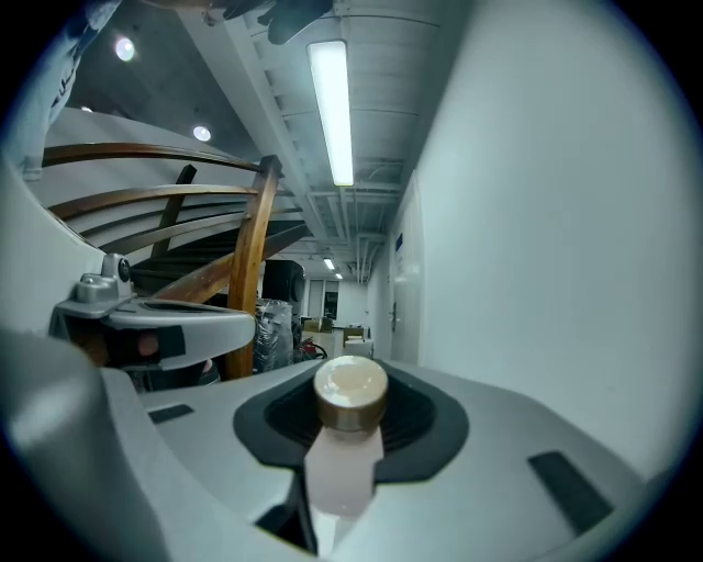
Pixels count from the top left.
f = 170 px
the spot at column 415, row 278 distance to camera:
3.3 ft
the spot at column 481, row 287 observed depth:
1.4 ft
the spot at column 398, row 333 camera depth:
4.5 ft
Distance (the spot at column 479, row 299, the spot at column 398, row 333):
3.4 ft
the spot at column 279, row 346 range from camera:
4.5 ft
range to the spot at column 288, row 329:
5.0 ft
Euclidean distance the spot at column 279, row 346 to the spot at column 288, row 329:
0.7 ft
depth order the spot at column 479, row 299 vs the spot at column 385, row 199 - farther:
the spot at column 385, row 199
